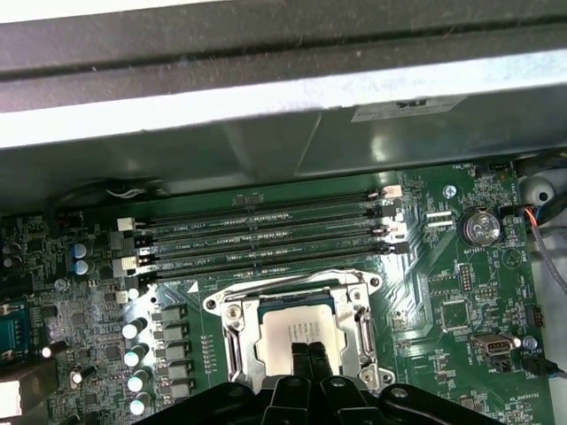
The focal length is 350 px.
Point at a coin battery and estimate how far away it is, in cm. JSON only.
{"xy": [482, 226], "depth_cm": 20.1}
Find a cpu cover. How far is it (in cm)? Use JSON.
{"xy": [232, 331], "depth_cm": 19.4}
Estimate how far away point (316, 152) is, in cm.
14.4
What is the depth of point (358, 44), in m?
0.06
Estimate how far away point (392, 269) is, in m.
0.20
